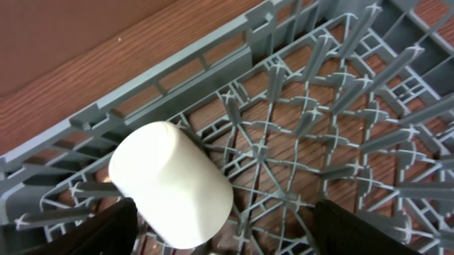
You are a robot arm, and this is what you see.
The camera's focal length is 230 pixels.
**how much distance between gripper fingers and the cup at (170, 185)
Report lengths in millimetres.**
About 71 mm.

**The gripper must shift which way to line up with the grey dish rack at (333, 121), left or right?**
Right.

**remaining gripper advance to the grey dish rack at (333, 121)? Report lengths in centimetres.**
About 17.4 cm.

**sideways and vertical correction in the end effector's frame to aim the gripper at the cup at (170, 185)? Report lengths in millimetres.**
Left 37 mm, down 29 mm.

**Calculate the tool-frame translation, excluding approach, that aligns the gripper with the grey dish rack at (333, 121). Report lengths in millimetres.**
Right 125 mm, down 34 mm.

